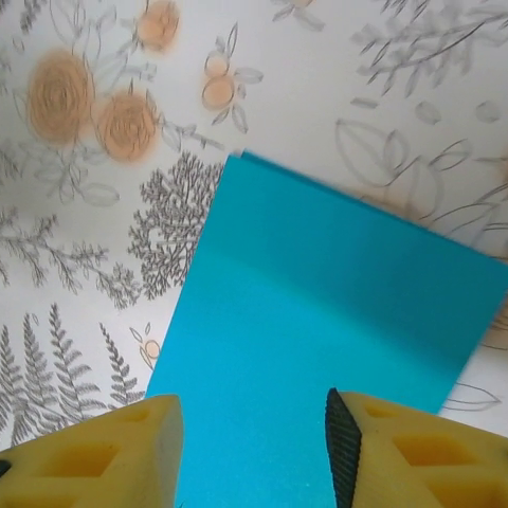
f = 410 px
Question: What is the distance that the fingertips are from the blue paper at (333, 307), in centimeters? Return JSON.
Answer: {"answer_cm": 5.2}

